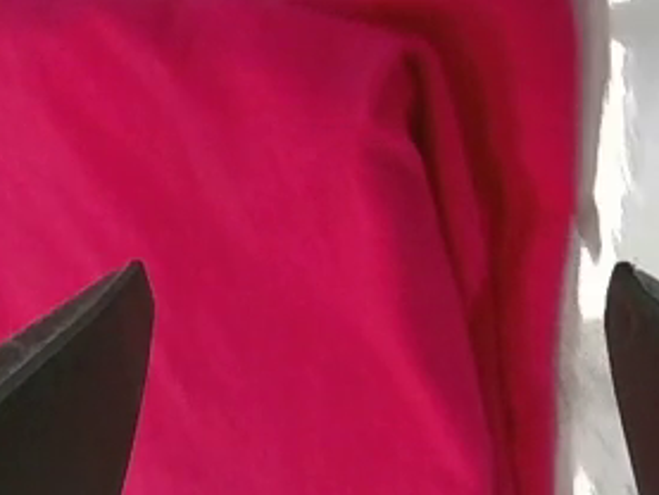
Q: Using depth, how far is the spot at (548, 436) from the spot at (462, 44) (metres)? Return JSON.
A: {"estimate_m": 0.108}
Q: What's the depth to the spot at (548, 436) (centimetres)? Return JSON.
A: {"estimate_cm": 24.2}
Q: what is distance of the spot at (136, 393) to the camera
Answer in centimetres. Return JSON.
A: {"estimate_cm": 14.5}
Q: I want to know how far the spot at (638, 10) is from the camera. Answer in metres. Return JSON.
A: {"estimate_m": 0.187}
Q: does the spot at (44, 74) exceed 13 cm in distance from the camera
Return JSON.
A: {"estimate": true}
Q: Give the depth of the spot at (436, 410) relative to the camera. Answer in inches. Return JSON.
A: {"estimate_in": 9.0}
